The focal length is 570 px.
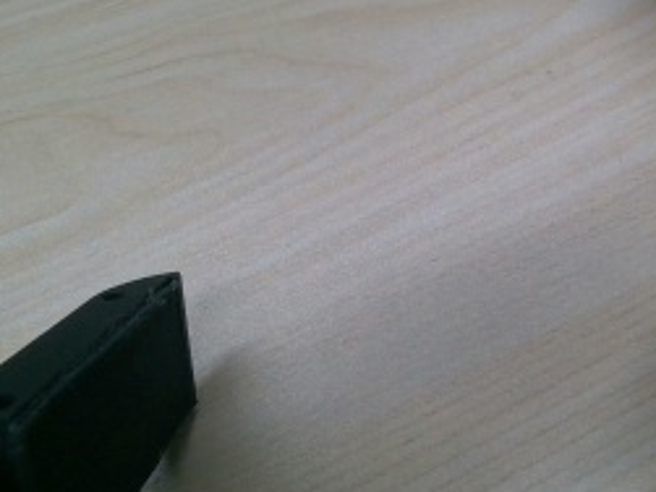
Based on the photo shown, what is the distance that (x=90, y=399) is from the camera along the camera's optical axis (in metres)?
0.068

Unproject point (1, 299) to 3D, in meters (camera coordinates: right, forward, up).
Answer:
(-0.063, 0.120, -0.011)

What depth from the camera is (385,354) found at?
0.337 ft

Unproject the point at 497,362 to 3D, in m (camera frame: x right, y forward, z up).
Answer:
(0.031, 0.099, -0.021)

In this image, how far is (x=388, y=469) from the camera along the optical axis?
93mm

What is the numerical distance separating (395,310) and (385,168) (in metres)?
0.032

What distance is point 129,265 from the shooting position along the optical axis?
0.391ft

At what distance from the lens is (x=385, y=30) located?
14.1cm

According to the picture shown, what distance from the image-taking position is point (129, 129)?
13.6cm

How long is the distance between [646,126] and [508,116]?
3.1 centimetres

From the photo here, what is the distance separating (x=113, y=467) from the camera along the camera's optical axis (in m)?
0.072

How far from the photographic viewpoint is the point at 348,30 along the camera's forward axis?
142mm

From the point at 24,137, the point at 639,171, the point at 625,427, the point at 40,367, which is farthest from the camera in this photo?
the point at 24,137

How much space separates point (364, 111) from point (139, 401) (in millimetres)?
80

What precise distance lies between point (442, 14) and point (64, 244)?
101 mm

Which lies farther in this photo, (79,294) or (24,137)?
(24,137)

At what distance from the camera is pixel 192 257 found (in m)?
0.118

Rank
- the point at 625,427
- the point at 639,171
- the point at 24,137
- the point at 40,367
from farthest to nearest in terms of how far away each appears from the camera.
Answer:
1. the point at 24,137
2. the point at 639,171
3. the point at 625,427
4. the point at 40,367

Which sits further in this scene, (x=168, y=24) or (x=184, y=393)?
(x=168, y=24)

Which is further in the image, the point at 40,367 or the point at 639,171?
the point at 639,171

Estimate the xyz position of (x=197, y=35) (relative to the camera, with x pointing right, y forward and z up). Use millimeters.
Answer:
(-31, 148, 52)

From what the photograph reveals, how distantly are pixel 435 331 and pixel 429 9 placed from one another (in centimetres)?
8.5

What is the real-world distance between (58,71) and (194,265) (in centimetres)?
6.6
